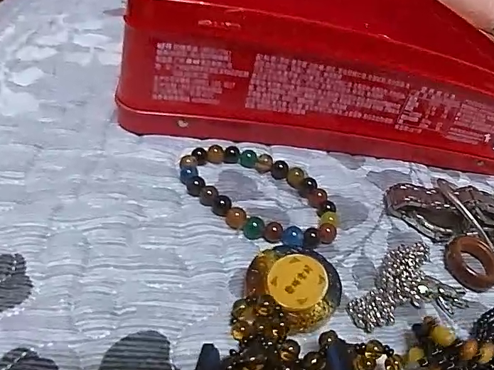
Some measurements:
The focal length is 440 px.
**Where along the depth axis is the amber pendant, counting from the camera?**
142 millimeters

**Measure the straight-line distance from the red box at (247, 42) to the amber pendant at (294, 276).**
104 millimeters

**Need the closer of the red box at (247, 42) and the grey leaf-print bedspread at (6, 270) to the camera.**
the grey leaf-print bedspread

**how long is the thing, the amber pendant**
33 millimeters

